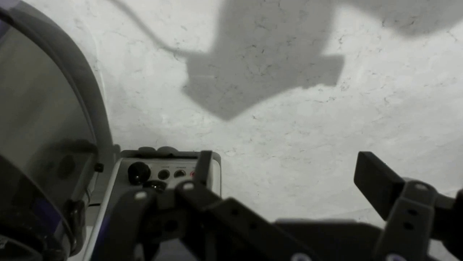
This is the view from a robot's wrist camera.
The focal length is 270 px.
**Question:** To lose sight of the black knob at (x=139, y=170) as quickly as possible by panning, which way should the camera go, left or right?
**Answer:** Right.

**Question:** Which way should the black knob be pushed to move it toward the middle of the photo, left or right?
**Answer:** Right.

